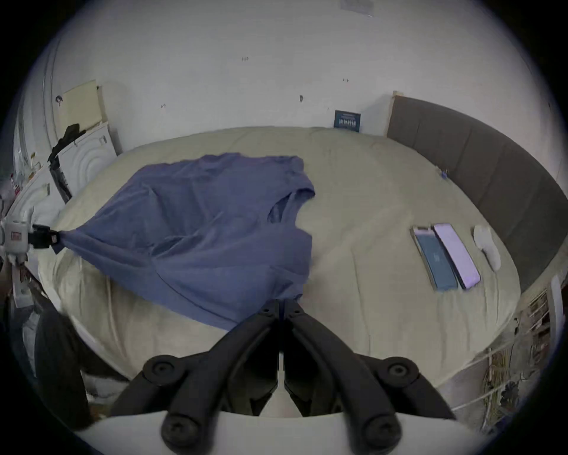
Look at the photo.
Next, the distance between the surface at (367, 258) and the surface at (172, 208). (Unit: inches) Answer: Approximately 13.5 in.
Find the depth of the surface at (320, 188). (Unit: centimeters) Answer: Approximately 35.6 cm.
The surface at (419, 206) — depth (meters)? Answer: Approximately 0.316 m.
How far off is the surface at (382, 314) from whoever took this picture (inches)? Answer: Approximately 6.7 in.
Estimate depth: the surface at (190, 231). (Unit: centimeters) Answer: Approximately 24.5 cm.
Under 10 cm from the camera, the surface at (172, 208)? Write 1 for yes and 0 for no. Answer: 0
